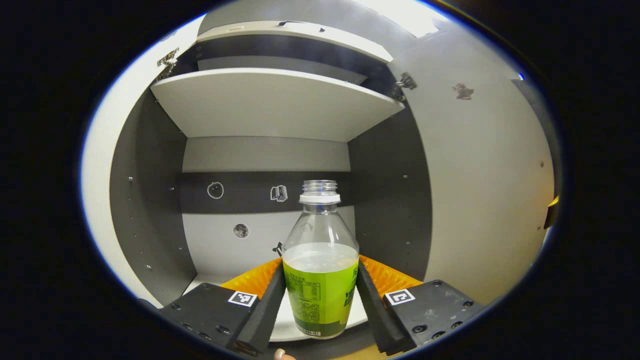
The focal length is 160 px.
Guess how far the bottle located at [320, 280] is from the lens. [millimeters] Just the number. 91
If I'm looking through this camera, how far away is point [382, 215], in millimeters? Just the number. 368
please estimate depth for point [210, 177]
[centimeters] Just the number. 33.5
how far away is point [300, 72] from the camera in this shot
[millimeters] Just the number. 200
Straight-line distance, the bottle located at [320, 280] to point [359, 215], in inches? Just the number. 15.3
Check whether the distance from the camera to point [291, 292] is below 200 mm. Yes.
